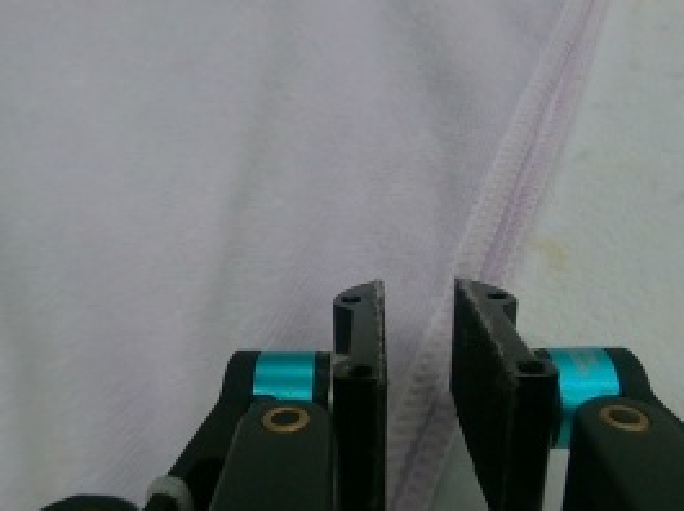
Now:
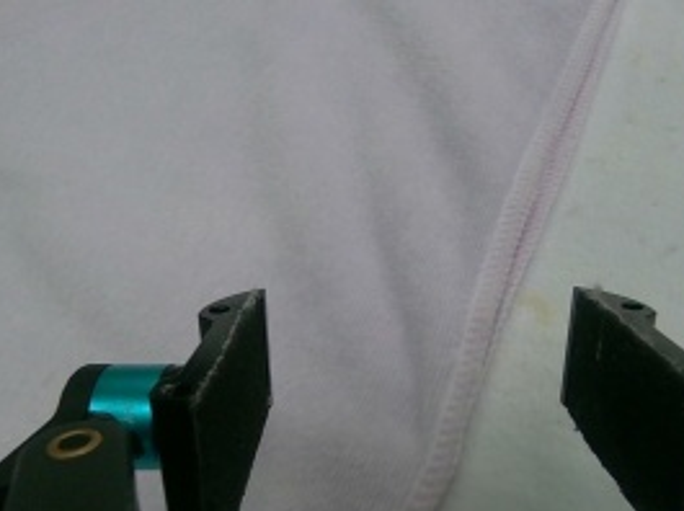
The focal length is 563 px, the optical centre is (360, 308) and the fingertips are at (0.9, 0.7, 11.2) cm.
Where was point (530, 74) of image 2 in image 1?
[527, 17]
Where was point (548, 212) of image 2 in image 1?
[555, 156]
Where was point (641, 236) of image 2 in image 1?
[653, 181]
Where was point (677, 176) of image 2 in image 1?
out of view
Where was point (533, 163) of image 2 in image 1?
[530, 107]
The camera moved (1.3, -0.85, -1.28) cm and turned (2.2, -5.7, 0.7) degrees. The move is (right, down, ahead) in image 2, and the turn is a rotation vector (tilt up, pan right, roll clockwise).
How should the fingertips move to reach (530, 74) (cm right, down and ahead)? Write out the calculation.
In image 1: (527, 17)
Lens distortion: small
Corrected for the turn = (527, 17) rotated by (-2.2, 5.7, -0.7) degrees = (583, 32)
Parallax in x = 583 - 530 = 53 px
Pixels from centre = 583 - 360 = 223 px
Depth = (focal length × move right - pixels from centre × move ahead) / parallax = (563 × 1.3 - 223 × (-1.28)) / 53 = (731.9 - (-285.44)) / 53 = 1017.34 / 53 = 19.2 cm
Right of the camera = (x - centre x) × depth / focal length = (530 - 360) × 19.2 / 563 = 5.8 cm
Down from the camera = (y - centre y) × depth / focal length = (74 - 308) × 19.2 / 563 = -8.0 cm
From the fingertips = (right, down, depth) - fingertips = (5.8, -8.0, 19.2) - (0.9, 0.7, 11.2) = (4.9, -8.7, 8.0) cm
Between the fingers? no
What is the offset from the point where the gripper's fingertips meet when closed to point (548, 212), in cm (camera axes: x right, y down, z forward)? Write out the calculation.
In image 1: (555, 156)
Lens distortion: small
Corrected for the turn = (555, 156) rotated by (-2.2, 5.7, -0.7) degrees = (616, 171)
Parallax in x = 616 - 548 = 68 px
Pixels from centre = 616 - 360 = 256 px
Depth = (focal length × move right - pixels from centre × move ahead) / parallax = (563 × 1.3 - 256 × (-1.28)) / 68 = (731.9 - (-327.68)) / 68 = 1059.58 / 68 = 15.6 cm
Right of the camera = (x - centre x) × depth / focal length = (548 - 360) × 15.6 / 563 = 5.2 cm
Down from the camera = (y - centre y) × depth / focal length = (212 - 308) × 15.6 / 563 = -2.7 cm
From the fingertips = (right, down, depth) - fingertips = (5.2, -2.7, 15.6) - (0.9, 0.7, 11.2) = (4.3, -3.4, 4.4) cm
Between the fingers? no
